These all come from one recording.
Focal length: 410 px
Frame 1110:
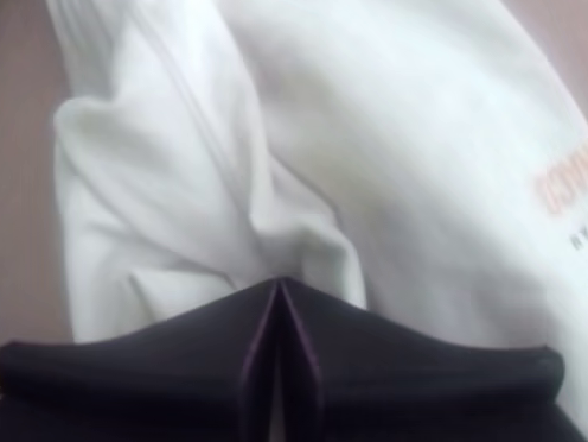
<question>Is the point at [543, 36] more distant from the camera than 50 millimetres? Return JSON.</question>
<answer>{"result": true}</answer>
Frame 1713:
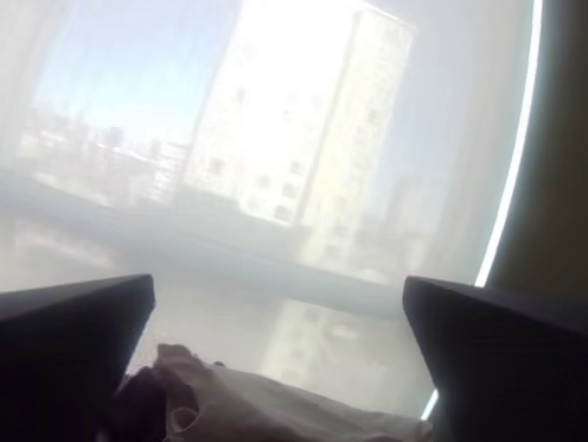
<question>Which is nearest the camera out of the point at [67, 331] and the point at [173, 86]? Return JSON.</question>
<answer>{"result": "point at [67, 331]"}</answer>
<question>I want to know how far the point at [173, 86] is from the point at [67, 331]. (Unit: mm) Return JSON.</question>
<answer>{"result_mm": 609}</answer>
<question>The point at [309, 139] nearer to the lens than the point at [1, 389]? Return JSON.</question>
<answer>{"result": false}</answer>
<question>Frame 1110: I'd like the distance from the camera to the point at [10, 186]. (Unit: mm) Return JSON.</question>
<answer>{"result_mm": 247}</answer>
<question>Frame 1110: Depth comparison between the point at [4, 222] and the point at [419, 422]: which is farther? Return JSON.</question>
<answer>{"result": "point at [4, 222]"}</answer>
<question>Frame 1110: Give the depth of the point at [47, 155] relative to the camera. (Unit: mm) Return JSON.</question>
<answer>{"result_mm": 215}</answer>
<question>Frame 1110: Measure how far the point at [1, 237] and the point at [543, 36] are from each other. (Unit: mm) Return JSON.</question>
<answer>{"result_mm": 359}</answer>
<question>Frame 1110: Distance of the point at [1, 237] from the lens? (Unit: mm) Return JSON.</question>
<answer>{"result_mm": 266}</answer>
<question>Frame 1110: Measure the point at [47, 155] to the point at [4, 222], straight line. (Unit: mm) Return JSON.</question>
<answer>{"result_mm": 98}</answer>
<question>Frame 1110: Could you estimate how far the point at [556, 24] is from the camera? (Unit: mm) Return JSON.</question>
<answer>{"result_mm": 90}</answer>
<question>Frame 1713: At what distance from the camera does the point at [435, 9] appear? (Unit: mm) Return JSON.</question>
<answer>{"result_mm": 684}</answer>
